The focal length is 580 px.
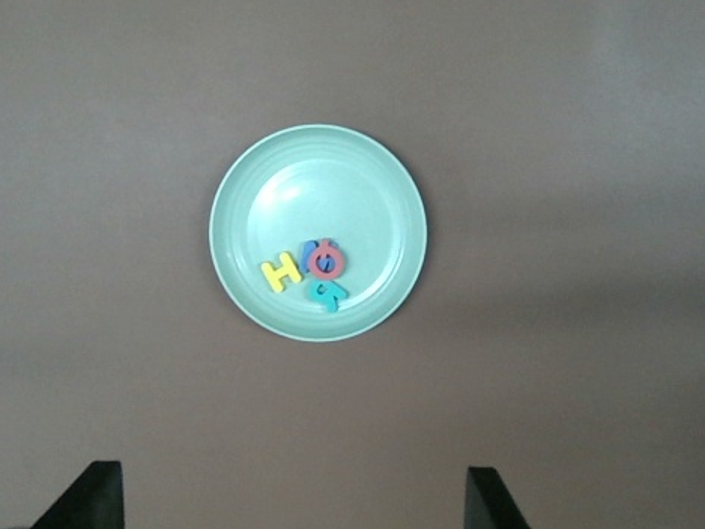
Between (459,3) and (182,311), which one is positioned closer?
(459,3)

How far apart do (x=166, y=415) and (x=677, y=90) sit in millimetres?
581

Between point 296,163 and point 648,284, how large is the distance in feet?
1.163

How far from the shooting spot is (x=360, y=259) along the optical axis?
0.559 m

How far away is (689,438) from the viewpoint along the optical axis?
585mm

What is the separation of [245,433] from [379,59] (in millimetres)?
389

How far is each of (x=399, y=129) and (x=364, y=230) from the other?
9.9 centimetres

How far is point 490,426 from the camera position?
0.585 metres

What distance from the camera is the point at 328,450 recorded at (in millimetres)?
591

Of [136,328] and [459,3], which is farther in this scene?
[136,328]

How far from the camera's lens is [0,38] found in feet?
1.768

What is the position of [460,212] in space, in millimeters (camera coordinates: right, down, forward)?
(102, -49, 556)

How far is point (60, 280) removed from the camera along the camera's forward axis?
570 millimetres

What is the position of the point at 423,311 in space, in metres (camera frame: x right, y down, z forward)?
(0.068, 0.046, 0.570)

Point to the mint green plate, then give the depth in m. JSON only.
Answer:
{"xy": [367, 172], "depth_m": 0.543}

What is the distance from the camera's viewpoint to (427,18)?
0.533m

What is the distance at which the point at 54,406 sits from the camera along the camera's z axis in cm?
58.8

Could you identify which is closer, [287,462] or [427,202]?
[427,202]
